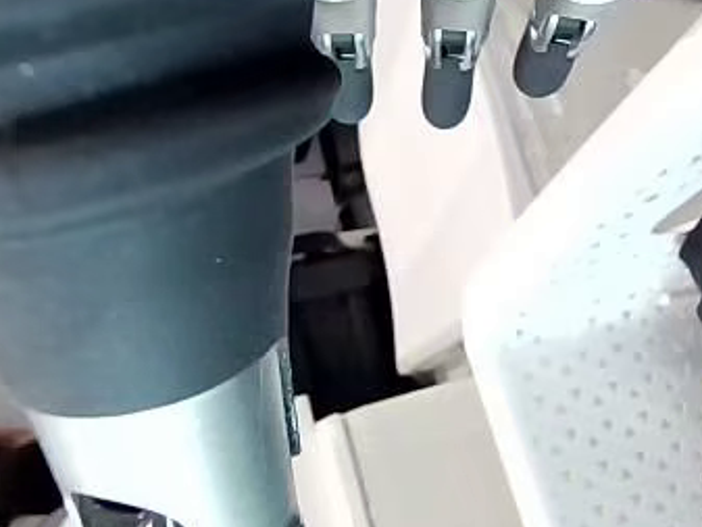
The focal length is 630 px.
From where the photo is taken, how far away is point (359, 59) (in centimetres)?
15.4

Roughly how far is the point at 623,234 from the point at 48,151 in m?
0.22

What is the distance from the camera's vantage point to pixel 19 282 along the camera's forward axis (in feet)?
0.20

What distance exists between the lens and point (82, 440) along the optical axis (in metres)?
0.08

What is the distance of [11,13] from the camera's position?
4.4 cm

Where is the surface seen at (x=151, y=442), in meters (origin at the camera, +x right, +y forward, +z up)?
(-0.024, 0.076, -0.021)

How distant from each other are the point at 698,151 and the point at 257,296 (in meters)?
0.17

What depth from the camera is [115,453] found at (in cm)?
7.7

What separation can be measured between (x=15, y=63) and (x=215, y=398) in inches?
1.70

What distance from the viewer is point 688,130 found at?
0.18m

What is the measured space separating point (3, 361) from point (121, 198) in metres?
0.03

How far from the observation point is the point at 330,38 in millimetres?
144

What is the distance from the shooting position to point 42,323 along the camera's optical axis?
0.06 m

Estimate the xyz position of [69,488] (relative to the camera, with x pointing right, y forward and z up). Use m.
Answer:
(-0.038, 0.085, -0.030)

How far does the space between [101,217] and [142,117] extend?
10 millimetres

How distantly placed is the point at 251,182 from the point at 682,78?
0.16 m

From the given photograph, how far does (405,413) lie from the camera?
1.691 feet

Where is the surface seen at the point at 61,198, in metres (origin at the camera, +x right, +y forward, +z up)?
(-0.024, 0.053, 0.006)
